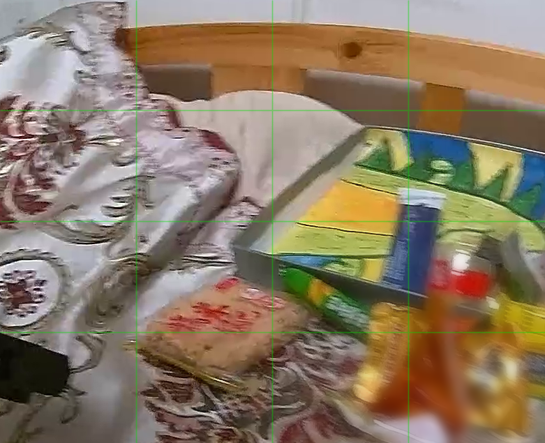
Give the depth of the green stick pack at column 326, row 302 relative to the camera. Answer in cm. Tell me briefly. Approximately 34.0 cm.
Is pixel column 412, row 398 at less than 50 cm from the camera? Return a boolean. True
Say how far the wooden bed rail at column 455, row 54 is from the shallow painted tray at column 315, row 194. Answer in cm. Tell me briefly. Looks like 21.7 cm.
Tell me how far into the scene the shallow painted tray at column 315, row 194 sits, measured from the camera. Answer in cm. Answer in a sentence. It's about 50.8 cm away.
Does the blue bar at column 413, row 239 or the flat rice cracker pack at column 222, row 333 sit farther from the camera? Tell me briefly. Farther: the blue bar
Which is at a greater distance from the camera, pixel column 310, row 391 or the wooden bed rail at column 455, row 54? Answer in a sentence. The wooden bed rail at column 455, row 54 is further.
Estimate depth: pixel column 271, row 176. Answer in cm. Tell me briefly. Roughly 56.0 cm from the viewpoint.
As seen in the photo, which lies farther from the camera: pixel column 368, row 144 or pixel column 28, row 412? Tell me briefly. pixel column 368, row 144
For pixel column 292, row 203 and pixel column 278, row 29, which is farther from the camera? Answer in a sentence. That's pixel column 278, row 29.
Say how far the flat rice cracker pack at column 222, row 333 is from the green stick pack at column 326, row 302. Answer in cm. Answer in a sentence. They're about 7.5 cm apart.
